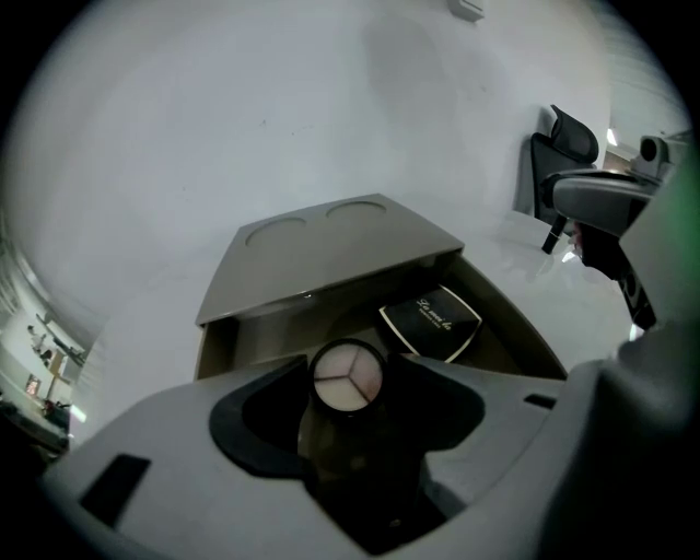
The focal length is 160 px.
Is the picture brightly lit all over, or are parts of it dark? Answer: dim, with dark corners
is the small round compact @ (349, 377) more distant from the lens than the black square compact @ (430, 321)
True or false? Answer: False
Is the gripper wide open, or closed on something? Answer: closed on a round object
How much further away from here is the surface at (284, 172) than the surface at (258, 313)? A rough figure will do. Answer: In this image, the surface at (284, 172) is behind the surface at (258, 313) by roughly 7 in.
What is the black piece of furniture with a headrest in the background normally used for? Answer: sitting on
